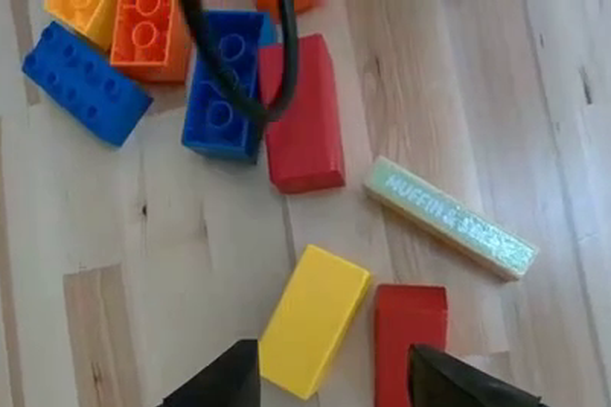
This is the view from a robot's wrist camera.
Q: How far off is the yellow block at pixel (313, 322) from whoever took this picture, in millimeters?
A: Its depth is about 205mm.
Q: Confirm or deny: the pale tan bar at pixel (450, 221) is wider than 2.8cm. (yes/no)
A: No
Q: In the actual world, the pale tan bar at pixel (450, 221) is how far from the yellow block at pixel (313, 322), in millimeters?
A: Straight line: 68mm.
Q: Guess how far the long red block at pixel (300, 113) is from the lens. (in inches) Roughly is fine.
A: The camera is 8in from the long red block at pixel (300, 113).
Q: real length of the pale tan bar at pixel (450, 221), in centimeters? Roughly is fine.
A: About 7cm.
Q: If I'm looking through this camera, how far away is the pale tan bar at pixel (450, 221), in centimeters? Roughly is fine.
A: About 20cm.
